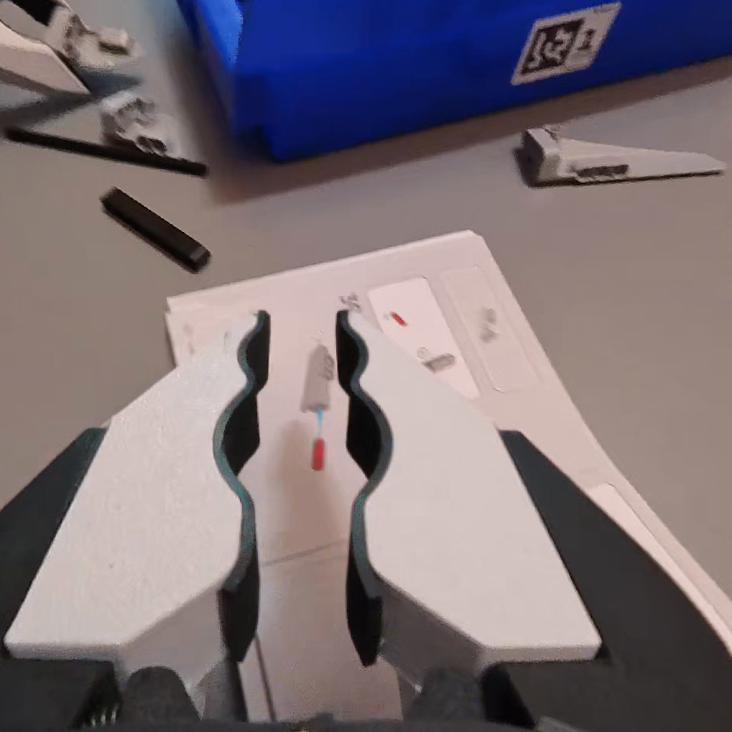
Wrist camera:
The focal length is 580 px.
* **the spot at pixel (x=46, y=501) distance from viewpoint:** 7.6 cm
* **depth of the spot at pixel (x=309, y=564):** 16.9 cm
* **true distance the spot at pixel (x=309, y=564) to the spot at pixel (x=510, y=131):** 21.4 cm
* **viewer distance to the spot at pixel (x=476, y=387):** 20.8 cm
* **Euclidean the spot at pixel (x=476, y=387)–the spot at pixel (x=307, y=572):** 8.6 cm
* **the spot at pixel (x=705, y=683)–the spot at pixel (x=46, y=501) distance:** 8.1 cm
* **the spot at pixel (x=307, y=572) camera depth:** 16.8 cm
